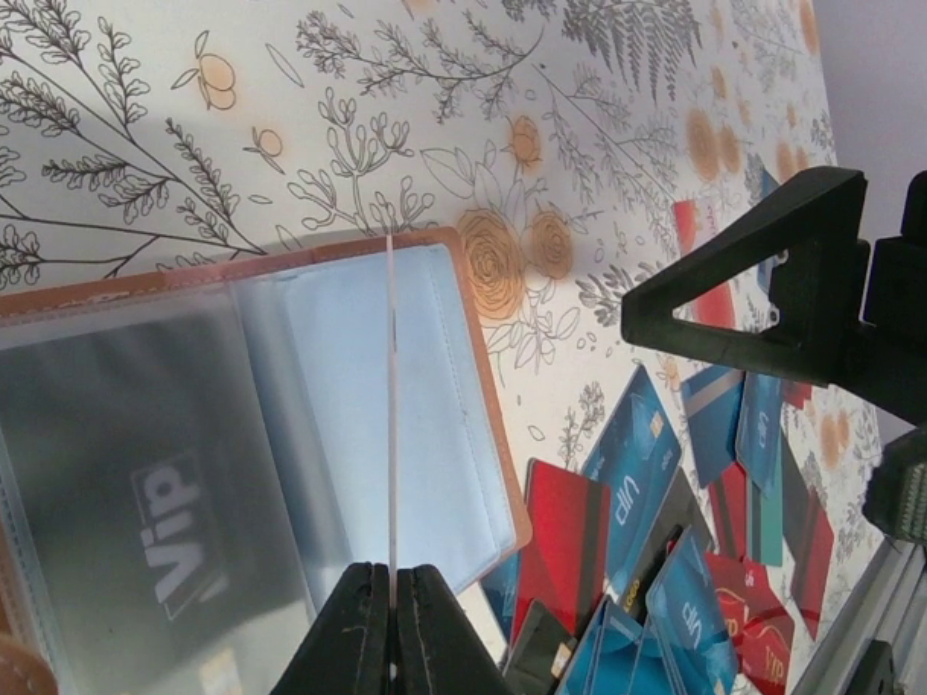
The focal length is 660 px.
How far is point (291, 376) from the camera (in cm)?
15.5
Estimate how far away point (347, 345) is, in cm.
16.7
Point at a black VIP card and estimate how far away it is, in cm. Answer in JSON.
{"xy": [166, 577], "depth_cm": 12.7}
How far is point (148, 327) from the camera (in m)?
0.13
